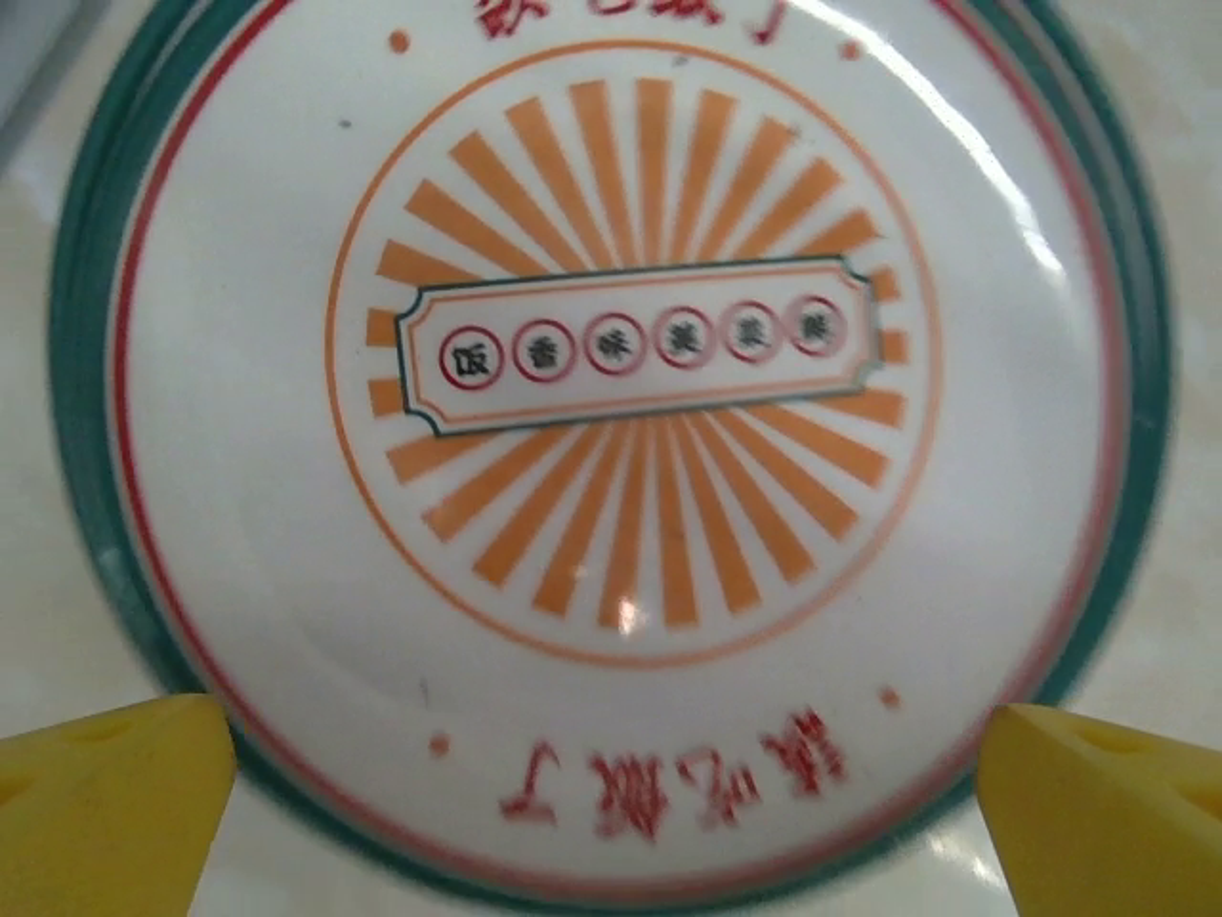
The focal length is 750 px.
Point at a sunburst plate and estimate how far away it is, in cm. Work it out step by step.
Pixel: (631, 383)
Edges: (65, 456), (1158, 456)
Apparent size = 1158 - 65 = 1093 px
True size ≈ 19.5 cm
Depth = focal length * true size / apparent size = 750 * 19.5 / 1093 = 13.4 cm
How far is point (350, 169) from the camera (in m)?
0.125
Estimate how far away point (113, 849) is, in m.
0.074
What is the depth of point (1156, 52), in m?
0.179
